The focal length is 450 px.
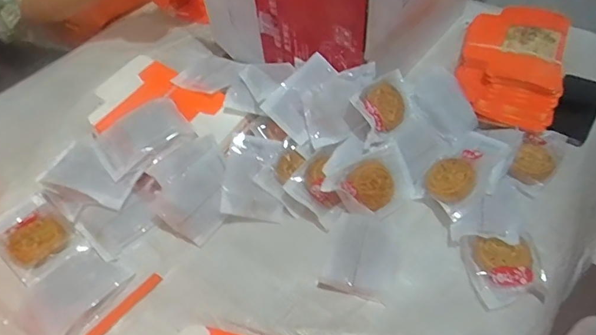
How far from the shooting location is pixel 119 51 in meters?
0.933

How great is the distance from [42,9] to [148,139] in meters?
0.400

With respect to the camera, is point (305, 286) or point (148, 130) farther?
point (148, 130)

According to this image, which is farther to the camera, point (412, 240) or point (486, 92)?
point (486, 92)

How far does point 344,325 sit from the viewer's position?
0.548 metres

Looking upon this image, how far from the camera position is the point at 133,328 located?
559 millimetres

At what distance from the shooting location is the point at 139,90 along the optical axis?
766 mm

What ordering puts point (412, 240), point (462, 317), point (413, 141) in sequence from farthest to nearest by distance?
point (413, 141), point (412, 240), point (462, 317)

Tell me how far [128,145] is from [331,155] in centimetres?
29.9

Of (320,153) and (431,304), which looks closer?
(431,304)

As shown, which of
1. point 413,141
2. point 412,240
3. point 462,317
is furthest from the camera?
point 413,141

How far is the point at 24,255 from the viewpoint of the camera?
0.612m

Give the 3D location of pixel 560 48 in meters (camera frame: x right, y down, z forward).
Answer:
(0.465, -0.211, 0.789)

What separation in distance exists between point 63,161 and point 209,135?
217 millimetres

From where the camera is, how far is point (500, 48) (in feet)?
2.603

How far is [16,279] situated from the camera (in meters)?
0.602

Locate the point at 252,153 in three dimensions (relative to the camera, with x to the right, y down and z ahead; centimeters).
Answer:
(-6.8, -2.0, 69.6)

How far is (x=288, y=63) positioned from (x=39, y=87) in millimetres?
483

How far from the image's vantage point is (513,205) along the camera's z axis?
62.7 centimetres

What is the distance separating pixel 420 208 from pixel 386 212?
0.061 metres

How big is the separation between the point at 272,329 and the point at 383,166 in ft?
0.896

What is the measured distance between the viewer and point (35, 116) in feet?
2.641

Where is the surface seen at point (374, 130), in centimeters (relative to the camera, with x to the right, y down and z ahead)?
(11.0, -5.3, 64.6)
